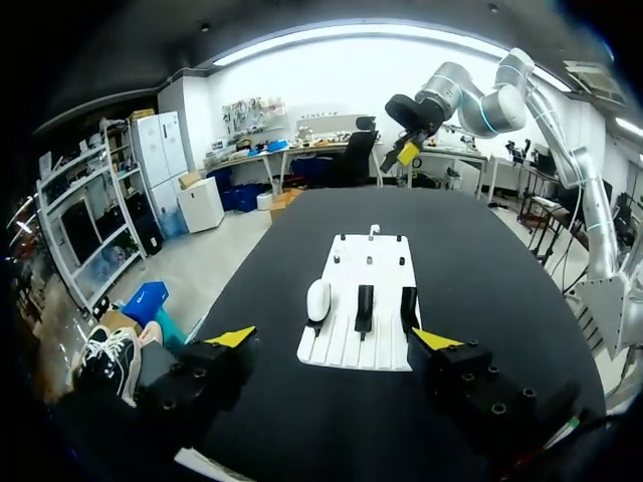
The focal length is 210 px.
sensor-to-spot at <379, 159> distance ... 286 centimeters
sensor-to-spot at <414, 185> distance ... 262 centimeters
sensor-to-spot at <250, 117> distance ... 272 centimeters
